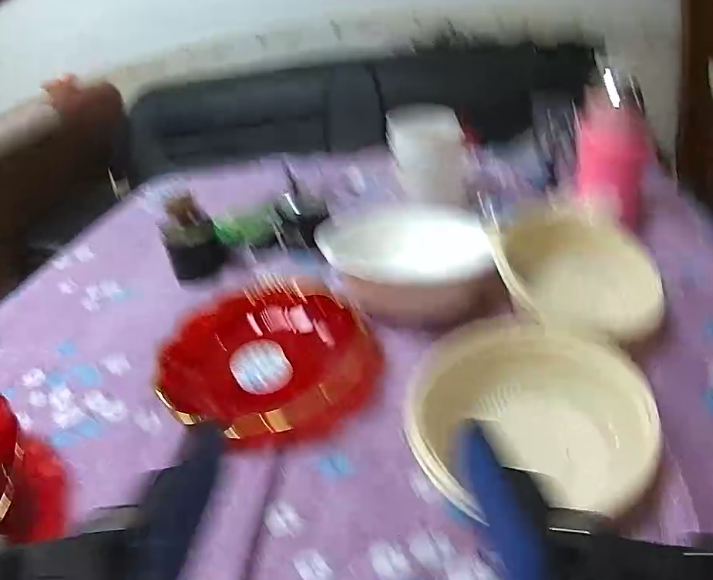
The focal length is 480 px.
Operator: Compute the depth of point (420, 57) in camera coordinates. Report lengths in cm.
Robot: 140 cm
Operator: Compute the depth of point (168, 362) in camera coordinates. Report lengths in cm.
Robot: 34 cm
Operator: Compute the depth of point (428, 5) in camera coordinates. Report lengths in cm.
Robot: 146 cm
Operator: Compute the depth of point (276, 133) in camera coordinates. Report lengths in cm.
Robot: 151 cm
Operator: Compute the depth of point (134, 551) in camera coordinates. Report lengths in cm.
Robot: 7 cm
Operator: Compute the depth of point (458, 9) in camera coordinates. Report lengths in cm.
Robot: 145 cm
